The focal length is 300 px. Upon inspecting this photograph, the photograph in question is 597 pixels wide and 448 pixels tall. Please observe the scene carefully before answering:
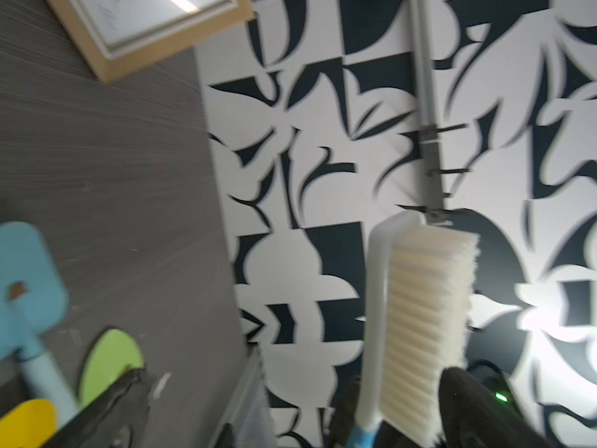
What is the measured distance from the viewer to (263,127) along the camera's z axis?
65.2 cm

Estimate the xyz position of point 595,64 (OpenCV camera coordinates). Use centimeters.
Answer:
(55.4, -28.0, 57.3)

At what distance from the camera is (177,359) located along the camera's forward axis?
16.74 inches

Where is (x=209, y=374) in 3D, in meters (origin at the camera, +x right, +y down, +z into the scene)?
(-0.152, 0.239, 0.515)

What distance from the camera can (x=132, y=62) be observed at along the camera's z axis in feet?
1.06

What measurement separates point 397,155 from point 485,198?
0.635 ft

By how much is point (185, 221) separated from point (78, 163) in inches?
7.99

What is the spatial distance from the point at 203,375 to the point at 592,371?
2.636 feet

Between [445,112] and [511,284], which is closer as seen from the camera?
[445,112]

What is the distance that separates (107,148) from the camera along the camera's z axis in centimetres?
32.6

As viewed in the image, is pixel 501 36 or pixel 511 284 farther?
pixel 511 284

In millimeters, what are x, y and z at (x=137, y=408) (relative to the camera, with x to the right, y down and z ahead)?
(-48, 51, 89)

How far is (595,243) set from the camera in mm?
624

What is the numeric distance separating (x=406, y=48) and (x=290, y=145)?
0.953ft

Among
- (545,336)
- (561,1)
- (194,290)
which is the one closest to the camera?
(194,290)

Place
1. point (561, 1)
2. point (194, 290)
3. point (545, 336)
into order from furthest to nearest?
1. point (545, 336)
2. point (561, 1)
3. point (194, 290)

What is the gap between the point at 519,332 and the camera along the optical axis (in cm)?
67.0

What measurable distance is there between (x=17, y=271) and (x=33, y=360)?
0.06 m

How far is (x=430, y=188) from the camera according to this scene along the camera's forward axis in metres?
0.63

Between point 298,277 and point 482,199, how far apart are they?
0.42 meters

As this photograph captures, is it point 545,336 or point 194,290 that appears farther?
point 545,336

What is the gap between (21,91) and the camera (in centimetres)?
23.7

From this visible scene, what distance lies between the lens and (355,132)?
63.6 centimetres
